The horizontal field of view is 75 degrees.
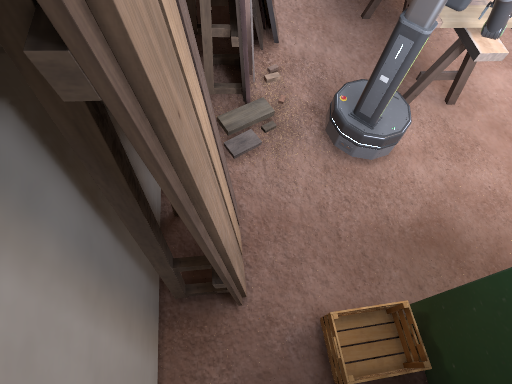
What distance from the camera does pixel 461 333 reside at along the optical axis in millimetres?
1386

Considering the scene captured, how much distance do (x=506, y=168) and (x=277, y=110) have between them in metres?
1.661

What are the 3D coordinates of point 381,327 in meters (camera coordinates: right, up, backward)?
(0.658, -0.710, -1.738)

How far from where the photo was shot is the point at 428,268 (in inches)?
75.91

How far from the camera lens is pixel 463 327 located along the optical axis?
1.372 meters

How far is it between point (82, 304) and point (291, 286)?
1231mm

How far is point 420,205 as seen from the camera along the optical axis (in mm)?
2127

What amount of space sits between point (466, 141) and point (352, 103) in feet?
3.189

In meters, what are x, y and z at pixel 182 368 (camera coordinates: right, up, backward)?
(-0.352, -0.844, -1.586)

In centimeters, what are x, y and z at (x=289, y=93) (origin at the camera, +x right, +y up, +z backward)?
(25.3, 74.3, -250.1)

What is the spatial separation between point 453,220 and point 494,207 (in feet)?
1.077

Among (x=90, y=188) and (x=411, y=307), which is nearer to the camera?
(x=90, y=188)

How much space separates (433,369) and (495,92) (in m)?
2.276

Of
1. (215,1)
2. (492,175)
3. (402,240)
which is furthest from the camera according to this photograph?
(492,175)

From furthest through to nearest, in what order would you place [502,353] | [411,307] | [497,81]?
1. [497,81]
2. [411,307]
3. [502,353]

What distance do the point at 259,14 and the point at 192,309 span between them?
2264mm

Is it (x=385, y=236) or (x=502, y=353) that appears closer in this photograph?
(x=502, y=353)

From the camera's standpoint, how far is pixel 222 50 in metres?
2.666

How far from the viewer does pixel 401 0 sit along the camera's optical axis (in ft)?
10.533

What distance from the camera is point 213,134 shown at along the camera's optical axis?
1.178m

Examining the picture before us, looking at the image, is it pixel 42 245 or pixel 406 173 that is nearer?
pixel 42 245

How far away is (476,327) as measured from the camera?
4.272ft

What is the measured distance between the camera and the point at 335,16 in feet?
9.852
